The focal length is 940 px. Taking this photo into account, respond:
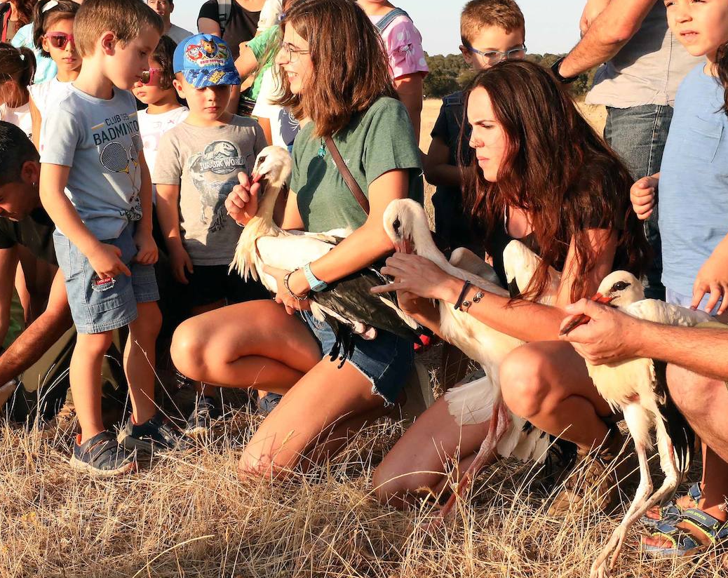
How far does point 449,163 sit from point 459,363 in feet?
3.65

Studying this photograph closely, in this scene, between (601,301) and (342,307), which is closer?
(601,301)

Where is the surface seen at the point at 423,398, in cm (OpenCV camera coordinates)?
(28, 50, 431)

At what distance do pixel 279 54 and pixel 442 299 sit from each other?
1.34 meters

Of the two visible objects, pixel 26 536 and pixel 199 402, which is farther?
pixel 199 402

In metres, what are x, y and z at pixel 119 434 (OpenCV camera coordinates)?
(-1.18, 0.70, 4.57)

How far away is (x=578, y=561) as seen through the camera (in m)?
3.14

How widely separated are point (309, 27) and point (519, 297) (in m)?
1.41

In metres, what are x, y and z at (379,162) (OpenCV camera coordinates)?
(0.06, -0.51, 3.77)

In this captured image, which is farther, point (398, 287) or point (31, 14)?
point (31, 14)

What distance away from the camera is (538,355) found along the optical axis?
3.36m

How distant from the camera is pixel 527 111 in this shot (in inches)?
138

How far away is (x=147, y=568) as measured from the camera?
10.5ft

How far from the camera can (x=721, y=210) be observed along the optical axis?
3521mm

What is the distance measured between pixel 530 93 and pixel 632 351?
1147 millimetres

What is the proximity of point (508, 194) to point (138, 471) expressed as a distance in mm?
2019

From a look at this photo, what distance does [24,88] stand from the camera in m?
6.07

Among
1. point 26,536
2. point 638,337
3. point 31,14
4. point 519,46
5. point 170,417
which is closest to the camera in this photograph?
point 638,337

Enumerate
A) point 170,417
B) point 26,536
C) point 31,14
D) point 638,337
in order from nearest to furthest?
point 638,337
point 26,536
point 170,417
point 31,14

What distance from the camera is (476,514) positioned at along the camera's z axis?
142 inches

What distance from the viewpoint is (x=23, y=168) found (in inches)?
181

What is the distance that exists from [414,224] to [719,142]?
3.88 feet

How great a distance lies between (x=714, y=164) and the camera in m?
3.49
